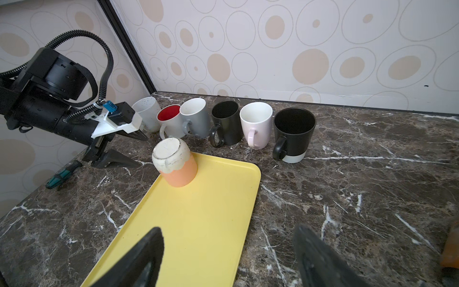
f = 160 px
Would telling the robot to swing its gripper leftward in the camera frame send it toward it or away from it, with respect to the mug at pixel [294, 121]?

away from it

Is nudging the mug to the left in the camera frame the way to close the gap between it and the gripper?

yes

